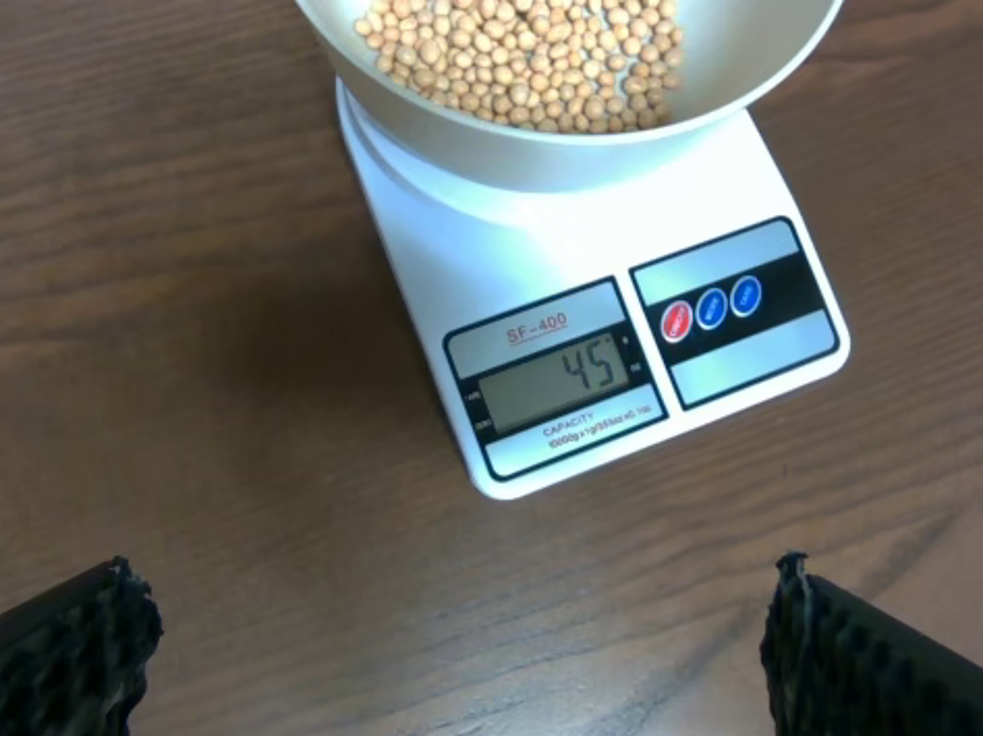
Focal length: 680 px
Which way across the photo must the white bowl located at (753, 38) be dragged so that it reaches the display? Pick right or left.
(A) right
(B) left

B

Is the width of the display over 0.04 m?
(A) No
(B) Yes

A

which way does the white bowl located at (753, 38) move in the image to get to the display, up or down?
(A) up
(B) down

B

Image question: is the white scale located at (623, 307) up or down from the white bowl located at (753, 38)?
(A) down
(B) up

A

